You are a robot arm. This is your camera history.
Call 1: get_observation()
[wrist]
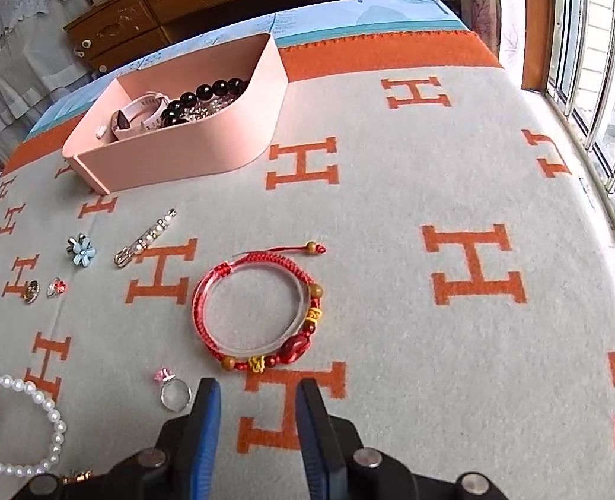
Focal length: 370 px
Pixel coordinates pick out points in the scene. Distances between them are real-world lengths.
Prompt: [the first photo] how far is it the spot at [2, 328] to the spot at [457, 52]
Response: 0.466 meters.

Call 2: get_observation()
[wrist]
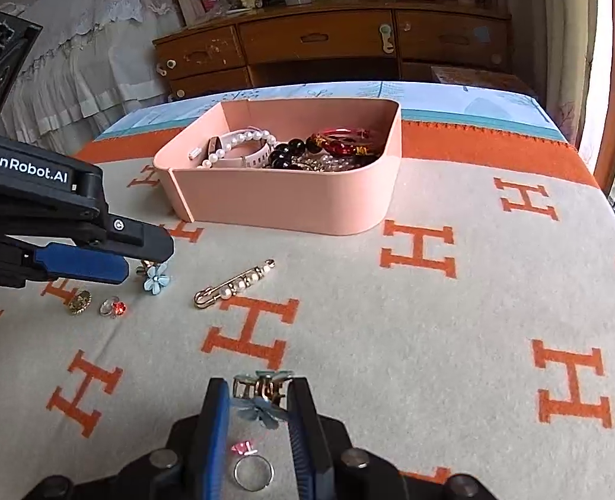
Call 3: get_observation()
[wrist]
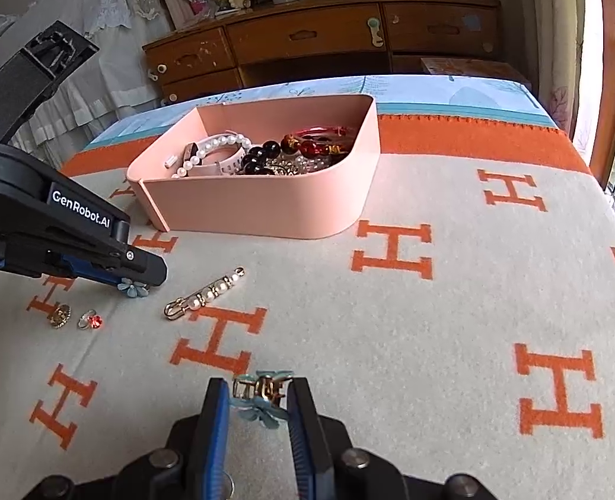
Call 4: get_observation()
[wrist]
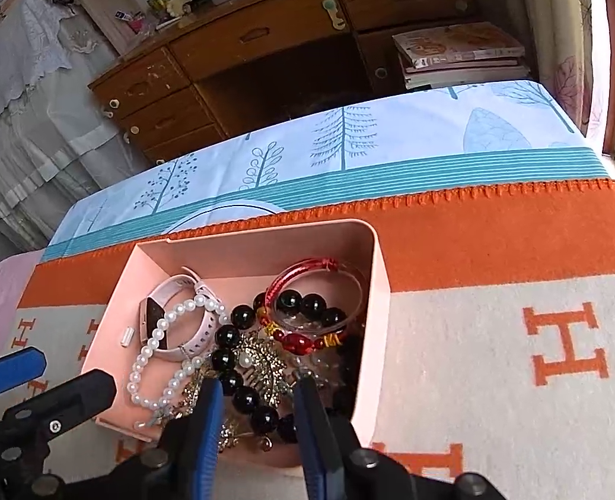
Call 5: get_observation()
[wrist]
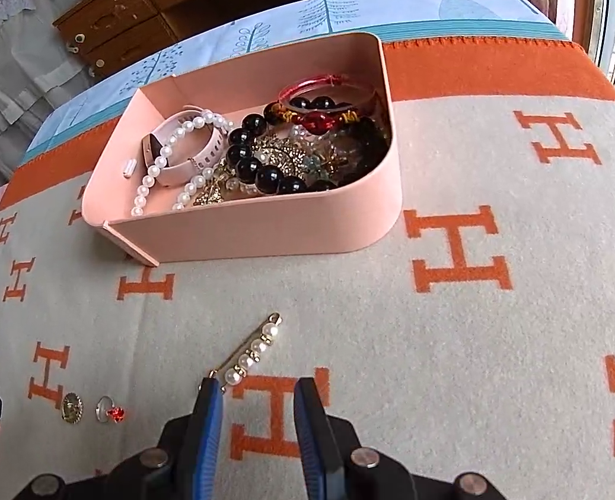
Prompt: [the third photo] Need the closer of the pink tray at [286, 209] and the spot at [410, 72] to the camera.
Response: The pink tray at [286, 209].

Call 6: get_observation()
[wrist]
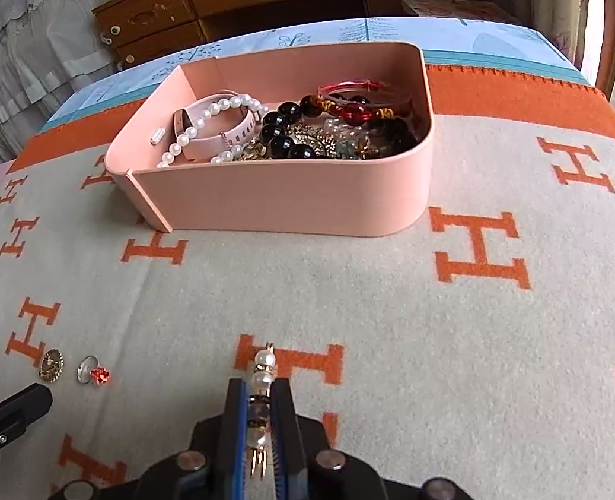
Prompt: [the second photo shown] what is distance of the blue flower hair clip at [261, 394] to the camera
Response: 0.114 meters.

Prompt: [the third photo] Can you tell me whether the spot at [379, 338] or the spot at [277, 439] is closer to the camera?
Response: The spot at [277, 439].

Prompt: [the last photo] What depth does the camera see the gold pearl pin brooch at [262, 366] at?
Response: 0.134 meters.

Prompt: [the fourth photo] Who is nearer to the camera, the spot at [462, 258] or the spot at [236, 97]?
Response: The spot at [462, 258].

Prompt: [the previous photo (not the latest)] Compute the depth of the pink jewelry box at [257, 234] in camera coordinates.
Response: 0.167 meters.

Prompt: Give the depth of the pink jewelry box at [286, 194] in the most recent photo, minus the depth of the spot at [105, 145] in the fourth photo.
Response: -0.999 meters.

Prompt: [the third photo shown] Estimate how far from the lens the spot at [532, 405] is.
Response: 0.126 meters.

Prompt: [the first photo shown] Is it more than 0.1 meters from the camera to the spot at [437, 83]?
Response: Yes.

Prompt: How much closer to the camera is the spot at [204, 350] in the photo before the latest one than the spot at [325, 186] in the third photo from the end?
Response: 0.123 meters.

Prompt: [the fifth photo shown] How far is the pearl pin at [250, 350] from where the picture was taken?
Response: 0.160 meters.

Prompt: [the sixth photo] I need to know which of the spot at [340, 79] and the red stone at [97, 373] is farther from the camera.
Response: The spot at [340, 79].

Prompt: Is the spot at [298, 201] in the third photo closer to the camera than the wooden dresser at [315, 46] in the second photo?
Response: Yes.

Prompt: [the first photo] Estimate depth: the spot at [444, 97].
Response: 0.239 meters.

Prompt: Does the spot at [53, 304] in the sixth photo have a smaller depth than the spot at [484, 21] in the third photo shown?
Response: Yes.

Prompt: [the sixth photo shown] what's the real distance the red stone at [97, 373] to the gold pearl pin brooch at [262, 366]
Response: 0.087 meters.

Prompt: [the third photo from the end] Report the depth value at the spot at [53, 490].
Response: 0.049 meters.

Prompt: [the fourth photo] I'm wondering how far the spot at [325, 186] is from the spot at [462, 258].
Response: 0.128 meters.

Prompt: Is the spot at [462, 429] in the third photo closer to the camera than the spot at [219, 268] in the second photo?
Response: Yes.

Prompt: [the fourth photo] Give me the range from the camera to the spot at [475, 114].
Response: 0.289 meters.

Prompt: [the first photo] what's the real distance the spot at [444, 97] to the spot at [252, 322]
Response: 0.208 meters.

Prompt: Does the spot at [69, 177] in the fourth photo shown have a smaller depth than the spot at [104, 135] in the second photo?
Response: No.

